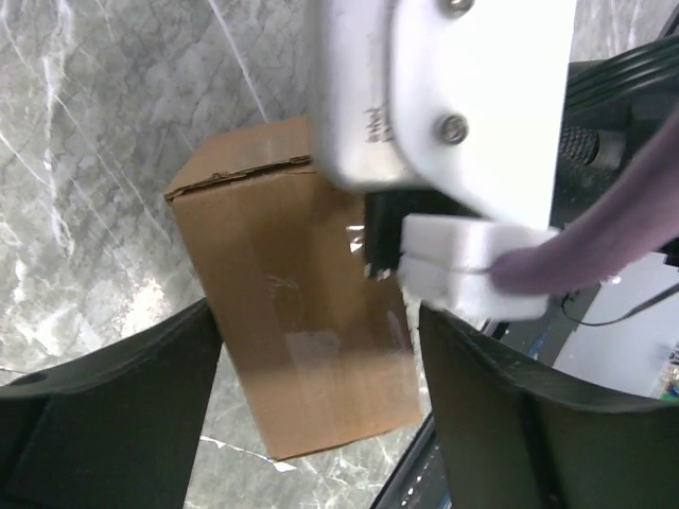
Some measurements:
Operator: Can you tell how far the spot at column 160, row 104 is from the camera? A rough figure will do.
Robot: around 7 in
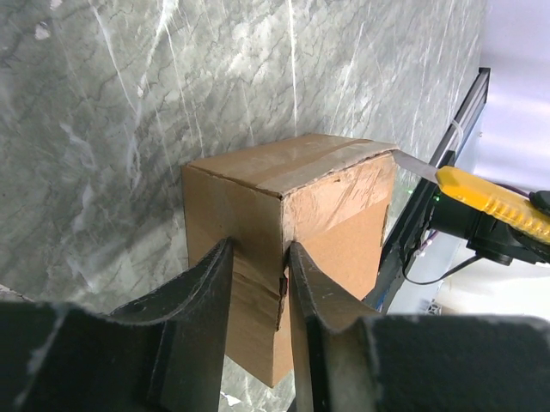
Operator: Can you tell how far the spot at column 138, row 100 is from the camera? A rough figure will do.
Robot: around 5 in
